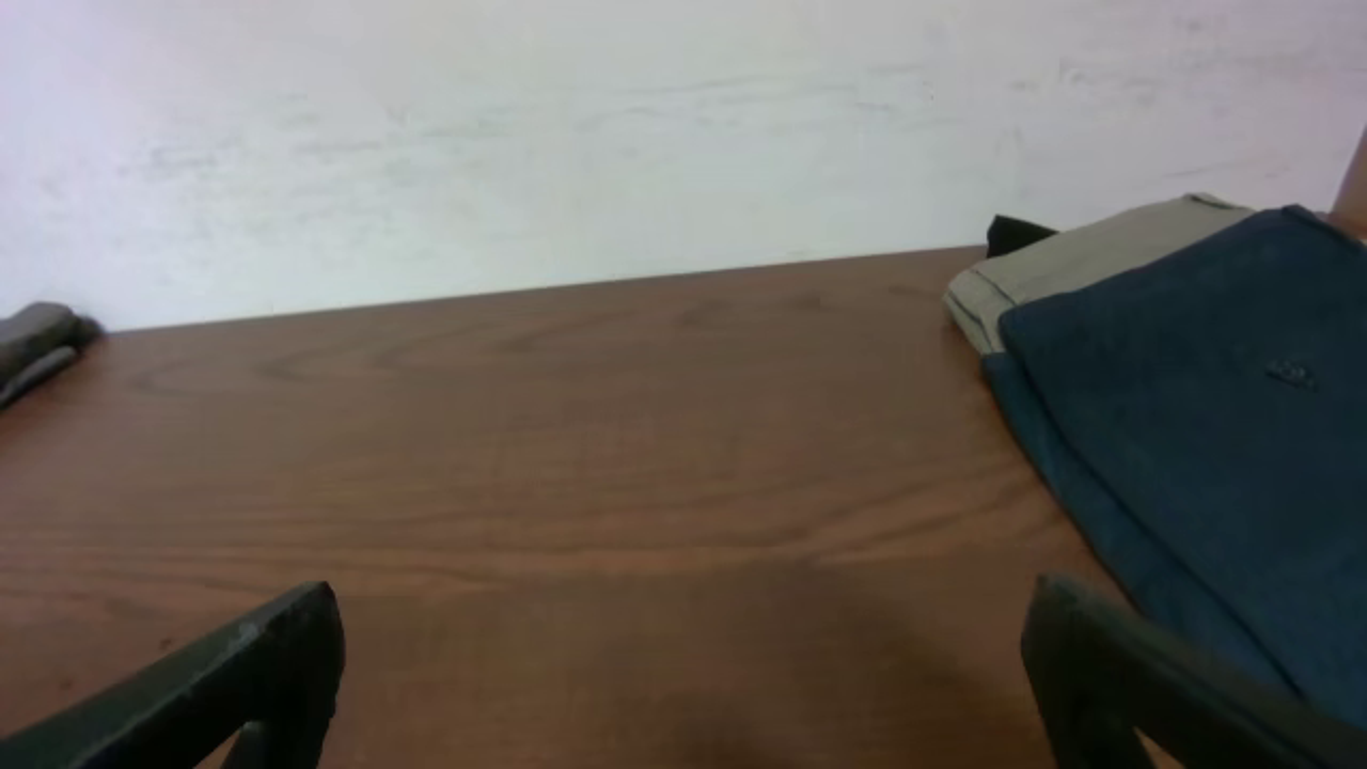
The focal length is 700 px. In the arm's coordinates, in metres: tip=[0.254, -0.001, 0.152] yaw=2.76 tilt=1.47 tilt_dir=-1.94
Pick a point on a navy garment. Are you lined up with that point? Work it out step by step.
Navy garment: at (1192, 362)
Spot straight below the gripper: below the picture
Error right in the picture ≈ 0.251 m
Error up in the picture ≈ 0.250 m
Picture right, in the arm's axes = (cos(yaw), sin(yaw)) = (cos(2.76), sin(2.76)) = (-0.928, 0.372)
Picture up, in the arm's axes = (-sin(yaw), cos(yaw)) = (-0.372, -0.928)
Move = error right * picture right + error up * picture up = 0.251 * (-0.928, 0.372) + 0.250 * (-0.372, -0.928) = (-0.326, -0.139) m
Goal = tip + move = (0.254, -0.001) + (-0.326, -0.139) = (-0.072, -0.140) m
Distance to move = sqrt((-0.326)^2 + (-0.139)^2) = 0.354 m
Lined up (within 0.02 m)? 0.354 >= 0.02, so no
